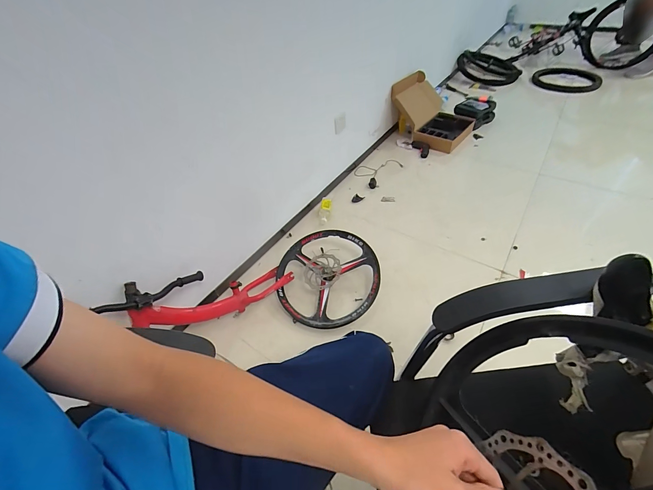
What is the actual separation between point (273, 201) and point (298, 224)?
0.161 metres

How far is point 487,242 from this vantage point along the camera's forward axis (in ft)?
4.292

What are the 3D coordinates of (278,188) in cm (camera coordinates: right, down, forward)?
(-22.7, -26.7, 140.7)

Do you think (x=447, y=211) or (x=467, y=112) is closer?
(x=447, y=211)

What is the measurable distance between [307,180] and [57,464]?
1.518m

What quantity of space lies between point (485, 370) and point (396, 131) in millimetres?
1789

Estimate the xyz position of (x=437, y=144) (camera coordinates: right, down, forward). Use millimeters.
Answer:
(698, -631, 1862)

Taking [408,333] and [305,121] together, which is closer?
[408,333]

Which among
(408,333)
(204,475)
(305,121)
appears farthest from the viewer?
(305,121)

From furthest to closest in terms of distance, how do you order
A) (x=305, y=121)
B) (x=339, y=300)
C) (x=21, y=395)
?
(x=305, y=121) > (x=339, y=300) > (x=21, y=395)

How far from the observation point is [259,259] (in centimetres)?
134.1

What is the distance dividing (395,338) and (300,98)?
0.932 m

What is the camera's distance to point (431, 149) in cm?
188.1

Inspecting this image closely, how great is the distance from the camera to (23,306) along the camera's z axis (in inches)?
8.30

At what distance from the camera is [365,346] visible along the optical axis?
0.515m

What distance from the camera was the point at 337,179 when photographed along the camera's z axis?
1.692 meters

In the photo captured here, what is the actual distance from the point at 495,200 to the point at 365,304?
3.095 feet

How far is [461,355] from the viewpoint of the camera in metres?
0.446

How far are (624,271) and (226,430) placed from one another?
0.477 m

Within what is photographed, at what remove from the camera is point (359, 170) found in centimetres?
179.3

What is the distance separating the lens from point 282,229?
56.69 inches

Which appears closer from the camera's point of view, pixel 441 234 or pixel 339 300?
pixel 339 300

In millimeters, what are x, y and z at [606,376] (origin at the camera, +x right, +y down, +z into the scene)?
(464, 218, 490)
